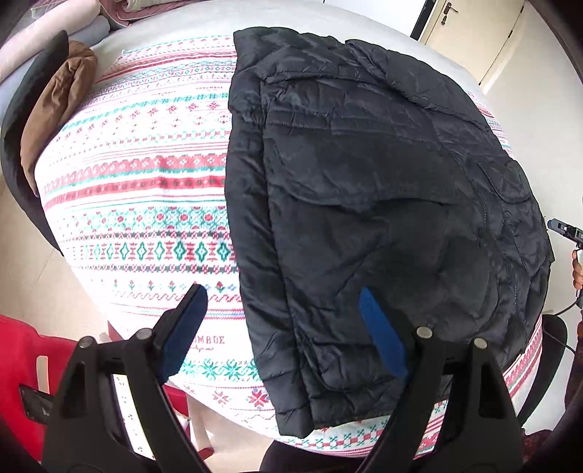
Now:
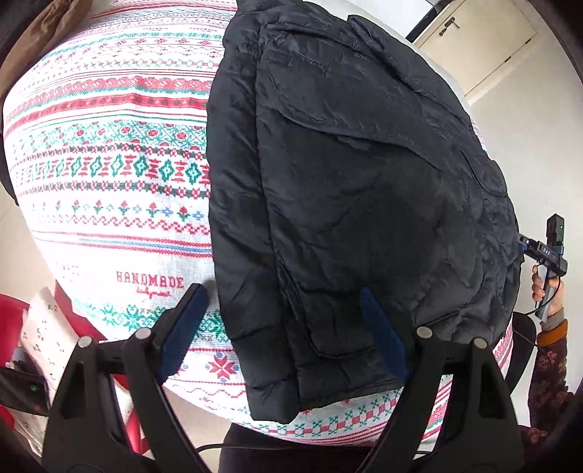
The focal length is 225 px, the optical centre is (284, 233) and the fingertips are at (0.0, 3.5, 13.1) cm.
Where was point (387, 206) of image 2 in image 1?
[387, 265]
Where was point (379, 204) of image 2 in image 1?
[379, 265]
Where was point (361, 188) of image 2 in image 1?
[363, 254]
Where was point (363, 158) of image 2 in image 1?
[365, 223]
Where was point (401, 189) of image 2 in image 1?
[402, 244]
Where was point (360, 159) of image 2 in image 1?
[362, 225]
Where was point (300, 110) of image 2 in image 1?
[304, 185]
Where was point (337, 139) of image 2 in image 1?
[341, 207]
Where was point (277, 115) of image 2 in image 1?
[285, 193]
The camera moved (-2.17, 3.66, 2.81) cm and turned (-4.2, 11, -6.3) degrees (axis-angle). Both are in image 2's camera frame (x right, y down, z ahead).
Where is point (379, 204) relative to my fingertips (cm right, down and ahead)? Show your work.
Match in image 1: (379, 265)
Lens distortion: too large to triangulate
Depth ≈ 13.8 cm
Right of the camera ≈ 6.3 cm
Down from the camera ≈ -1.9 cm
From the fingertips = (right, down, depth) − fingertips = (6.3, -1.9, 13.8) − (0.0, 3.5, 13.1) = (6.3, -5.4, 0.7) cm
Between the fingers? no
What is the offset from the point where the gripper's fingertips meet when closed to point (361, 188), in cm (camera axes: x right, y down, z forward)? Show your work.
Match in image 1: (363, 254)
Lens distortion: too large to triangulate
Depth ≈ 13.6 cm
Right of the camera ≈ 4.9 cm
Down from the camera ≈ -2.9 cm
From the fingertips = (right, down, depth) − fingertips = (4.9, -2.9, 13.6) − (0.0, 3.5, 13.1) = (4.9, -6.4, 0.5) cm
Between the fingers? no
